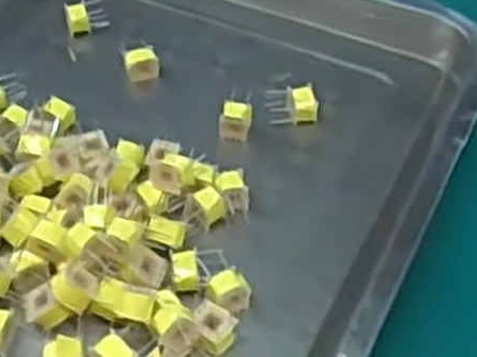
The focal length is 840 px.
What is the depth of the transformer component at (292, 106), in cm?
41.6
